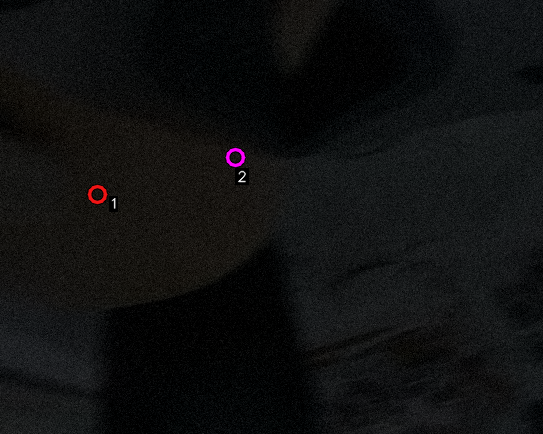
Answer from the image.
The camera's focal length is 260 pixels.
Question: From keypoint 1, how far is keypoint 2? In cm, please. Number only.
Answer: 13

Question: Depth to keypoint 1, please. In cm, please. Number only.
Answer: 21

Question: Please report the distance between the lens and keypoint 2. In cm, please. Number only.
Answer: 22

